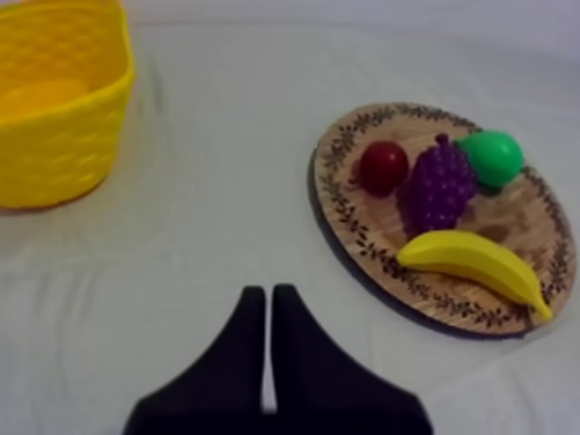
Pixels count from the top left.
the camera and the board at 521,231 less than 0.9 meters apart?
A: Yes
B: No
A: Yes

What's farther from the viewpoint: the pear at 492,159 or the surface at 8,205?
A: the pear at 492,159
B: the surface at 8,205
A: the pear at 492,159

Tell me if the surface at 482,171 is farther away than the surface at 89,128.
A: Yes
B: No
A: Yes

